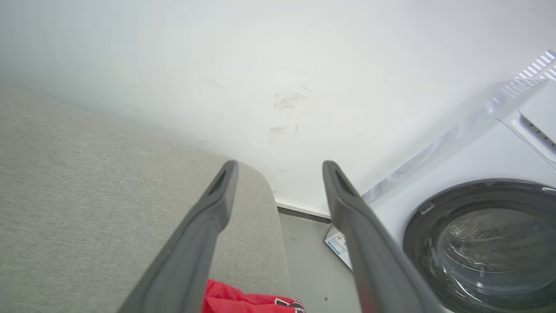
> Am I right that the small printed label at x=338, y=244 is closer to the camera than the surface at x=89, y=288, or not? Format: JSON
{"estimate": false}
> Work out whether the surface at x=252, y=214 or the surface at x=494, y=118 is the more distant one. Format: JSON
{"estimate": "surface at x=494, y=118"}
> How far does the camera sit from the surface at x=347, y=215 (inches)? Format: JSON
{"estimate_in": 3.1}
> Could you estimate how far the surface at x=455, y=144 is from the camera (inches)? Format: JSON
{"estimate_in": 26.3}
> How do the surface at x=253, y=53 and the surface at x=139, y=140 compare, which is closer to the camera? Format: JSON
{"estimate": "surface at x=139, y=140"}
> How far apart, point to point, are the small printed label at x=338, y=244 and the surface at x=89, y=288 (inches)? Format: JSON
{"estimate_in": 28.6}
